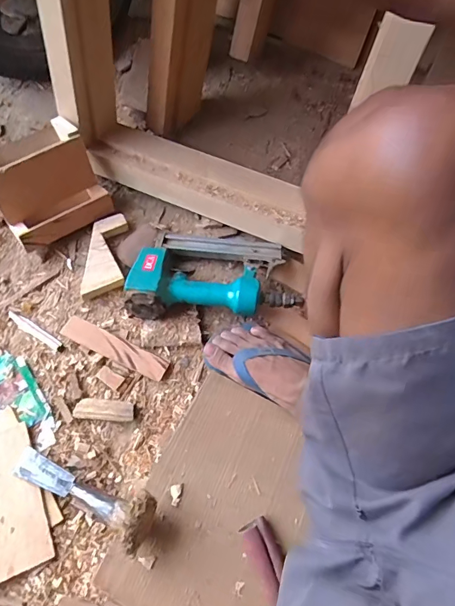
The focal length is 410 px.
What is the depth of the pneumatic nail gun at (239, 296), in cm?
64.8
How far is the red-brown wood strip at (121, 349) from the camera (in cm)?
60.0
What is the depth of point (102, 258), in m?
0.664
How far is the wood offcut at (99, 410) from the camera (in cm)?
56.0
